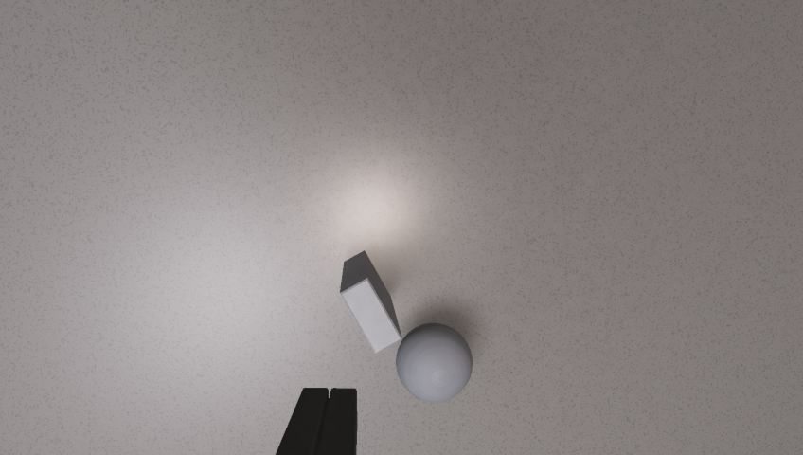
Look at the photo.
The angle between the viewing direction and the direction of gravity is 9°.
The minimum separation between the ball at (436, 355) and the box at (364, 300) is 2.0 cm.
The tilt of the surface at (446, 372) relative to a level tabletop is 12°.
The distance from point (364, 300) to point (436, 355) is 6.8 cm.
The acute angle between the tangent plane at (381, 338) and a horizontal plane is 0°.
